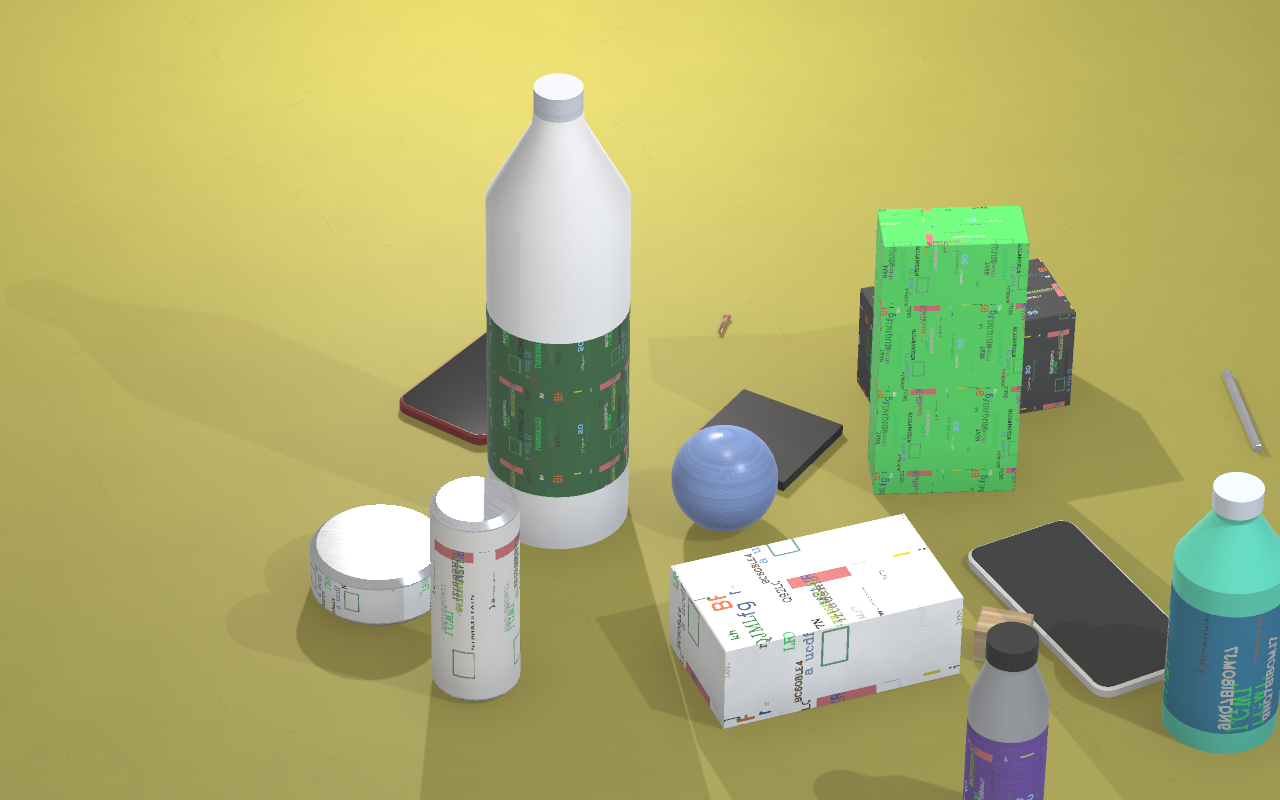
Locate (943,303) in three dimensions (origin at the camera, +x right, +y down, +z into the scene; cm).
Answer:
(18.7, -5.9, 344.6)

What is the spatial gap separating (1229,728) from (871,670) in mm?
216

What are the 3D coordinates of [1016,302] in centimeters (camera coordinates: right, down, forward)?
(23.2, -6.0, 344.9)

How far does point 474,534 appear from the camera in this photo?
3276mm

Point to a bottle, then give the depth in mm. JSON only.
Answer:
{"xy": [1007, 719], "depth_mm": 3182}

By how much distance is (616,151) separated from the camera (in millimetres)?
3851

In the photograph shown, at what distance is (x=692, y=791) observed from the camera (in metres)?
3.286

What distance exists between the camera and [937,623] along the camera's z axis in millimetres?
3349

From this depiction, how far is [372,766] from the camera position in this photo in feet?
10.835

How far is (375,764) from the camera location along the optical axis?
130.08 inches

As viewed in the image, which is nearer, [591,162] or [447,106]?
[591,162]

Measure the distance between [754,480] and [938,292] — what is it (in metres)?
0.162

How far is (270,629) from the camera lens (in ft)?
11.185

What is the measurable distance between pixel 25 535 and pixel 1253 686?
0.772 meters

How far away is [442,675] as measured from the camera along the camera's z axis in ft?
10.983

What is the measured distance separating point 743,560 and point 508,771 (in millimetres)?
199

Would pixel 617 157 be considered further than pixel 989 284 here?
Yes
